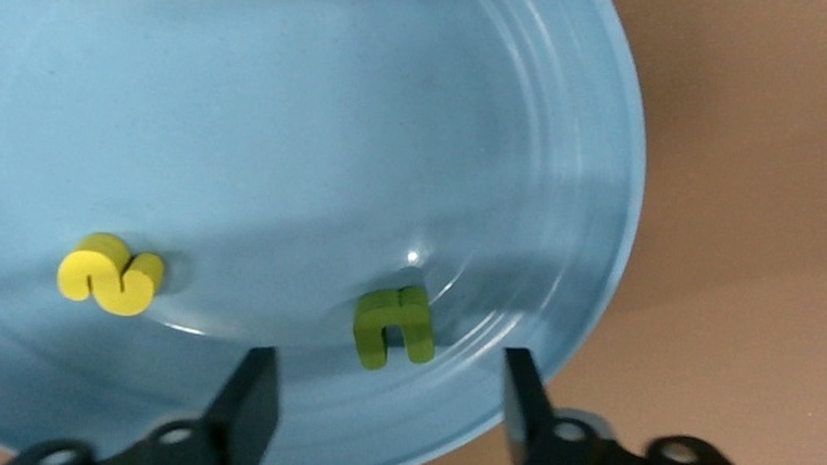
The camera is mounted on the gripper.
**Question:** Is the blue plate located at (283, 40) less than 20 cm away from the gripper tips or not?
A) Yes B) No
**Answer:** A

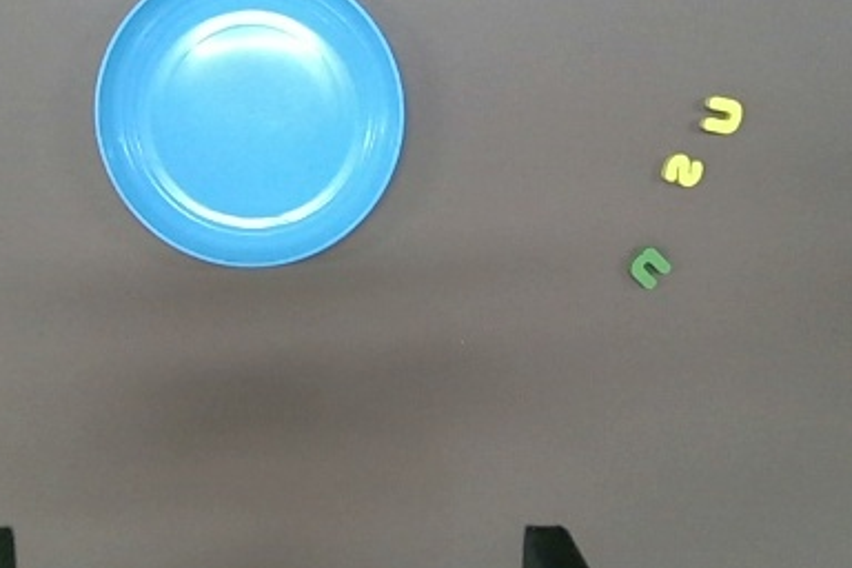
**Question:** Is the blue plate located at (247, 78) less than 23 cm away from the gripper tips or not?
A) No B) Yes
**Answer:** A

